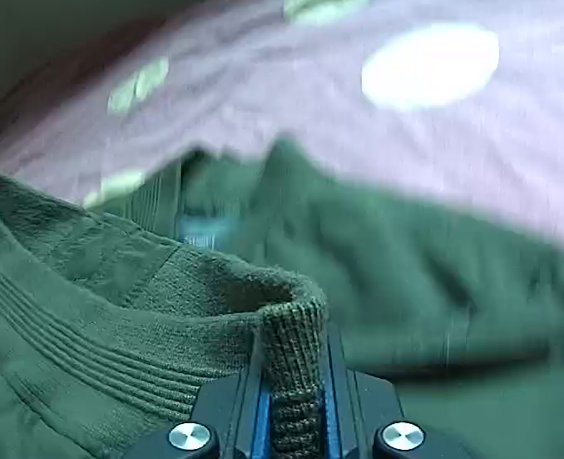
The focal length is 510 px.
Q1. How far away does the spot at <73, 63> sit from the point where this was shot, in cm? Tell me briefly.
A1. The camera is separated from the spot at <73, 63> by 86.2 centimeters.

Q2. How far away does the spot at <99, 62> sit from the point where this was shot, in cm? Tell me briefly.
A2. The camera is separated from the spot at <99, 62> by 77.4 centimeters.

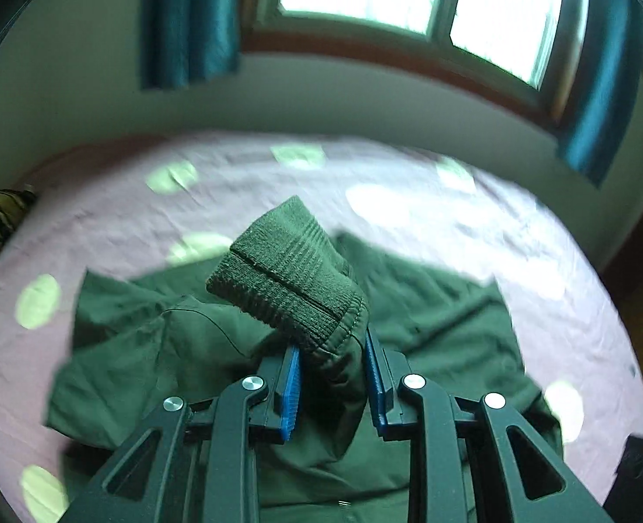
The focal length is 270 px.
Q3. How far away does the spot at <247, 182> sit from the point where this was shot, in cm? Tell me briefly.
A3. The camera is separated from the spot at <247, 182> by 45.6 centimeters.

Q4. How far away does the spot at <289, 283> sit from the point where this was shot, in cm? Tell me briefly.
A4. The camera is separated from the spot at <289, 283> by 11.0 centimeters.

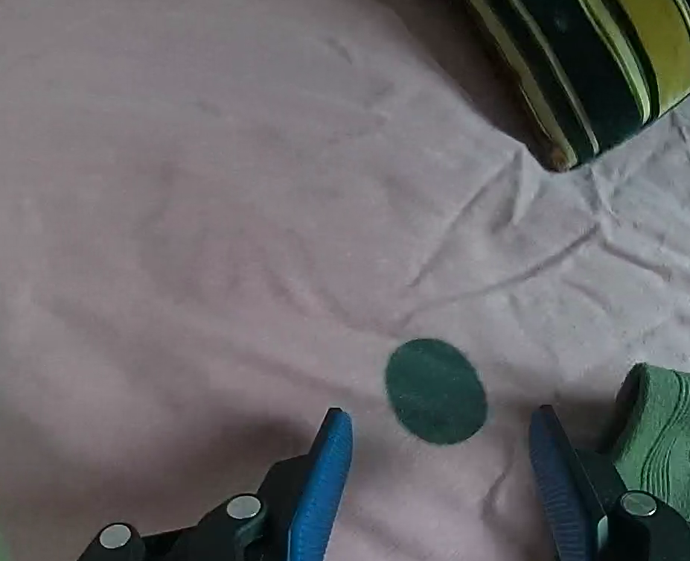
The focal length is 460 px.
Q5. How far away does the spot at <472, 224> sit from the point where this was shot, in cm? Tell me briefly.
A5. The camera is separated from the spot at <472, 224> by 16.9 centimeters.

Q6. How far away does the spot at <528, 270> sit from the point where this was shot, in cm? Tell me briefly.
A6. The camera is separated from the spot at <528, 270> by 16.4 centimeters.

